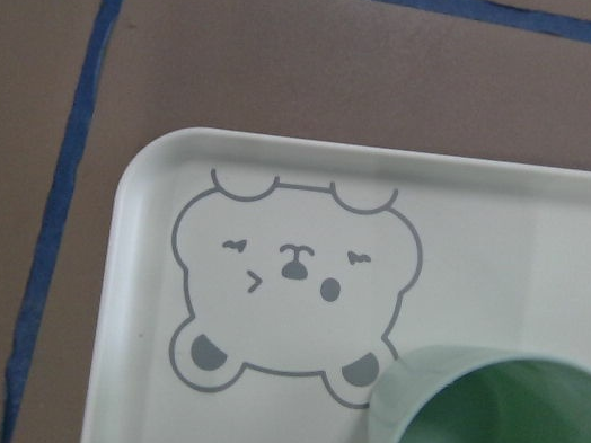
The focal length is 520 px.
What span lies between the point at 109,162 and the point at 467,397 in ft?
0.575

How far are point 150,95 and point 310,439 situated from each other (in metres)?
0.156

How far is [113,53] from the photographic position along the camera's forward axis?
0.223 m

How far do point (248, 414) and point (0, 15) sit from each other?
0.652 feet

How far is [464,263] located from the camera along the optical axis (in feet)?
0.704

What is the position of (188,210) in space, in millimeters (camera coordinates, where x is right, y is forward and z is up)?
(-44, 215, 5)

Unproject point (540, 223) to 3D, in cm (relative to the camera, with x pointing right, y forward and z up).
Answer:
(10.2, 21.6, -0.1)

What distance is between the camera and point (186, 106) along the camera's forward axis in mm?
221

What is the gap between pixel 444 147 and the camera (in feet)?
0.720

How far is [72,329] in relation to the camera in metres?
0.213

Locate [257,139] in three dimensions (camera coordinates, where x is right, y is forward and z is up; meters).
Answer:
(-0.015, 0.211, 0.033)

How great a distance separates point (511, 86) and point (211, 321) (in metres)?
0.161

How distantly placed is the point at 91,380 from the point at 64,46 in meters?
0.139

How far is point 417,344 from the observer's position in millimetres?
212

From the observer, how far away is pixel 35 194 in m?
0.218

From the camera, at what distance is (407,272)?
0.703 ft

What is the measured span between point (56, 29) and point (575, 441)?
0.266m

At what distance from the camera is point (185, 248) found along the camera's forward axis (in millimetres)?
214
